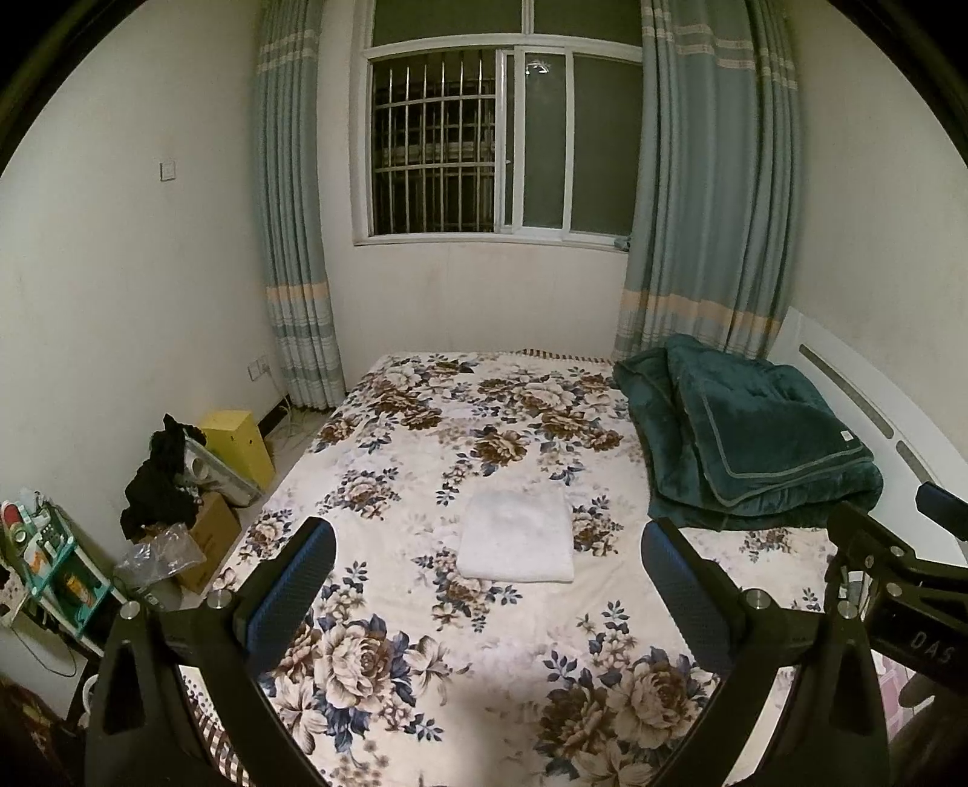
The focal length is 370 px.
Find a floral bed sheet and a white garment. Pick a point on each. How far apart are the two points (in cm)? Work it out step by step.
Floral bed sheet: at (415, 673), depth ≈ 55.4 cm
White garment: at (515, 536), depth ≈ 82.7 cm
Offset in the image plane ≈ 27.9 cm
Depth offset = 82.7 − 55.4 = 27.3 cm
Distance = √(offset in the image plane² + depth offset²) = √(27.9² + 27.3²) = 39.0 cm
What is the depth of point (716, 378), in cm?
109.7
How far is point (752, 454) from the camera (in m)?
0.727
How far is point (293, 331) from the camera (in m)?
1.870
